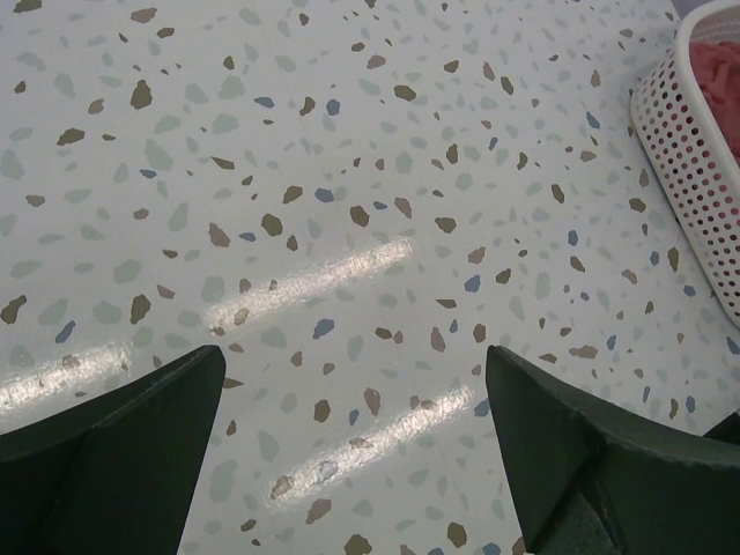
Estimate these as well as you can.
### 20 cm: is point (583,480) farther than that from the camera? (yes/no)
no

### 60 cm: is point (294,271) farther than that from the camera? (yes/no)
no

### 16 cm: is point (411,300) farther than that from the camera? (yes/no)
yes

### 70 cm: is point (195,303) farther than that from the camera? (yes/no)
no

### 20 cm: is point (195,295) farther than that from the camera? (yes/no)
yes

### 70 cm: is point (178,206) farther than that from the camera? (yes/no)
no

